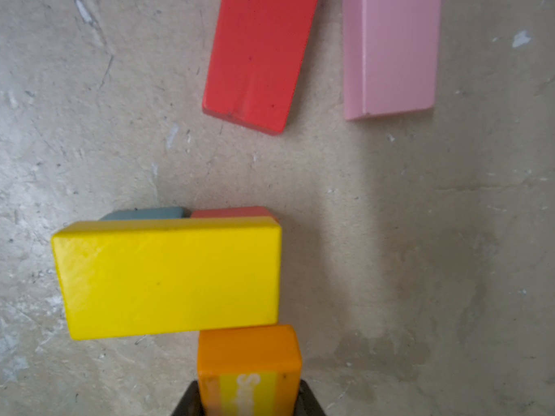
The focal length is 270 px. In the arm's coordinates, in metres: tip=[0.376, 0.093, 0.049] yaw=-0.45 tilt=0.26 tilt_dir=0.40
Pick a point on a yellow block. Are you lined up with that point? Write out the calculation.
Yellow block: at (148, 276)
Going straight down, the gripper lands at: (243, 398)
Gap right in the picture ≈ -0.027 m
Gap up in the picture ≈ 0.047 m
Picture right, in the arm's axes = (cos(yaw), sin(yaw)) = (cos(-0.45), sin(-0.45)) = (0.900, -0.435)
Picture up, in the arm's axes = (-sin(yaw), cos(yaw)) = (0.435, 0.900)
Move = gap right · picture right + gap up · picture up = -0.027 · (0.900, -0.435) + 0.047 · (0.435, 0.900) = (-0.004, 0.054) m
Goal = tip + move = (0.376, 0.093) + (-0.004, 0.054) = (0.372, 0.147) m
Distance to move = √((-0.004)² + 0.054²) = 0.054 m
Lined up (within 0.02 m)? 0.054 ≥ 0.02, so no
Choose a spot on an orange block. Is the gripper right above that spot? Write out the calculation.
Orange block: at (248, 367)
Going straight down, the gripper lands at: (243, 398)
Gap right in the picture ≈ -0.001 m
Gap up in the picture ≈ 0.024 m
Picture right, in the arm's axes = (cos(yaw), sin(yaw)) = (cos(-0.45), sin(-0.45)) = (0.900, -0.435)
Picture up, in the arm's axes = (-sin(yaw), cos(yaw)) = (0.435, 0.900)
Move = gap right · picture right + gap up · picture up = -0.001 · (0.900, -0.435) + 0.024 · (0.435, 0.900) = (0.010, 0.022) m
Goal = tip + move = (0.376, 0.093) + (0.010, 0.022) = (0.386, 0.115) m
Distance to move = √(0.010² + 0.022²) = 0.024 m
Lined up (within 0.02 m)? 0.024 ≥ 0.02, so no
